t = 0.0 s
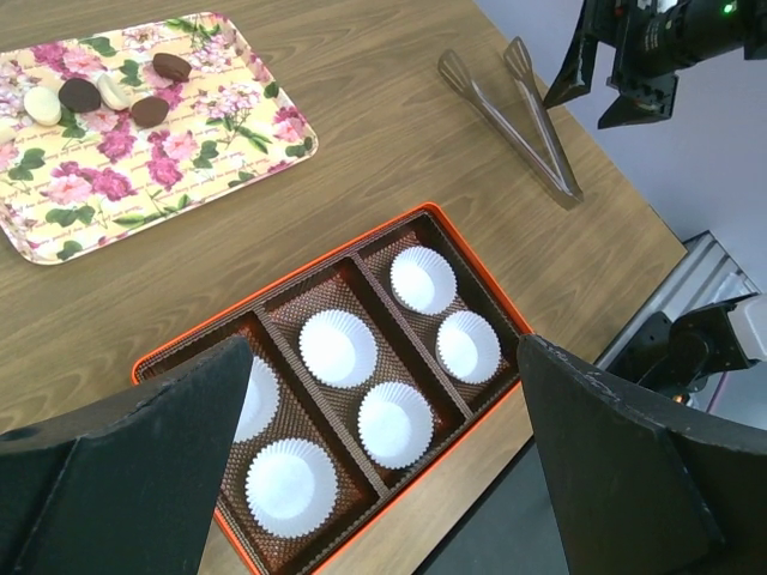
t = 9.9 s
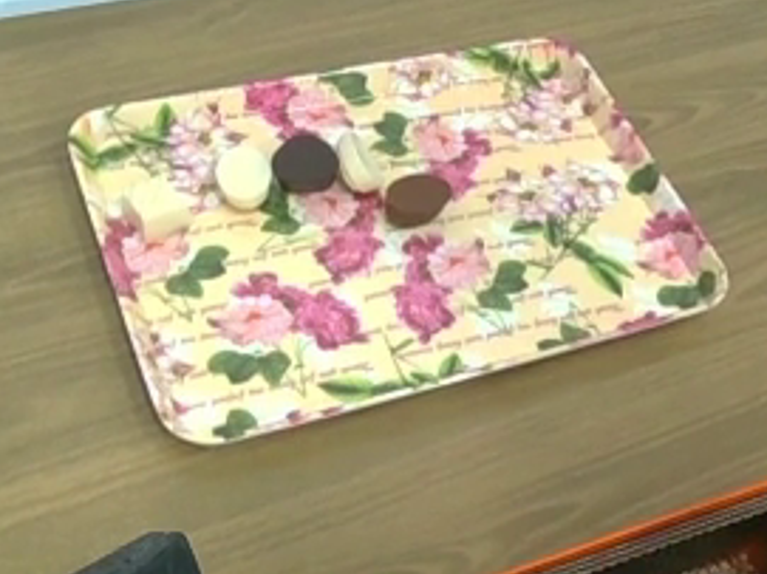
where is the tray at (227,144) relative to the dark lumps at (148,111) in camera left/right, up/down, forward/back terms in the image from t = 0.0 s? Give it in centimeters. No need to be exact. 7 centimeters right, then 2 centimeters down, then 3 centimeters forward
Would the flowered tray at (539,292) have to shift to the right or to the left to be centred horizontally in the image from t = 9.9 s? Left
